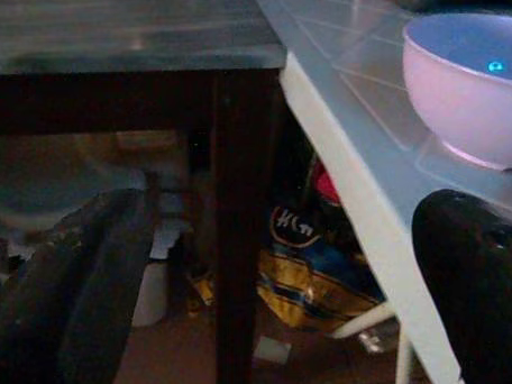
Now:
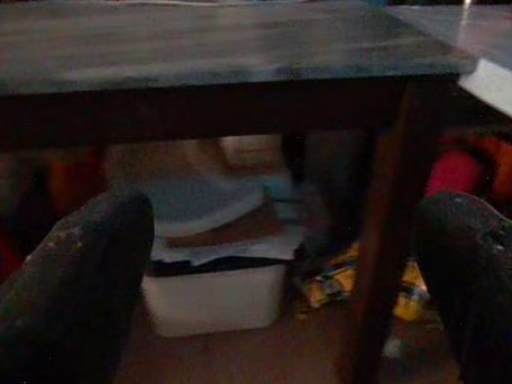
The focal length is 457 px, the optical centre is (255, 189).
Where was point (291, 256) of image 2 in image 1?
[165, 255]
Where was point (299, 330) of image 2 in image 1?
[188, 328]
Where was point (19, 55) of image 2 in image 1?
out of view
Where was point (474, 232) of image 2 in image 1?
on the gripper
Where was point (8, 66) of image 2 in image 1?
out of view
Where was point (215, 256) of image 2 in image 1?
hidden
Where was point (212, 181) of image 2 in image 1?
[93, 167]
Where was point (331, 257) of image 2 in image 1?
hidden
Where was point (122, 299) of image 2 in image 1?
on the gripper
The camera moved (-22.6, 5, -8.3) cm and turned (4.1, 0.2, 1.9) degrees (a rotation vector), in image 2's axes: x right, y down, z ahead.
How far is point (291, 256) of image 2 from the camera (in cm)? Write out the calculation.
Same point in image 1: (165, 255)
Lens distortion: small
With the camera's turn undone = (165, 255) rotated by (-4.1, -0.2, -1.9) degrees = (165, 292)
Shift in x = 165 - 291 = -126 px
Pixels from centre = 165 - 255 = -90 px
Depth = (focal length * move right - pixels from centre * move ahead) / shift = (457 * (-22.6) - (-90) * (-8.3)) / (-126) = (-10328.2 - 747) / (-126) = -11075.2 / (-126) = 87.9 cm
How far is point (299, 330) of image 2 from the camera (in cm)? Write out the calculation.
Same point in image 1: (188, 328)
Lens distortion: small
With the camera's turn undone = (188, 328) rotated by (-4.1, -0.2, -1.9) degrees = (190, 367)
Shift in x = 190 - 299 = -109 px
Pixels from centre = 190 - 255 = -65 px
Depth = (focal length * move right - pixels from centre * move ahead) / shift = (457 * (-22.6) - (-65) * (-8.3)) / (-109) = (-10328.2 - 539.5) / (-109) = -10867.7 / (-109) = 99.7 cm
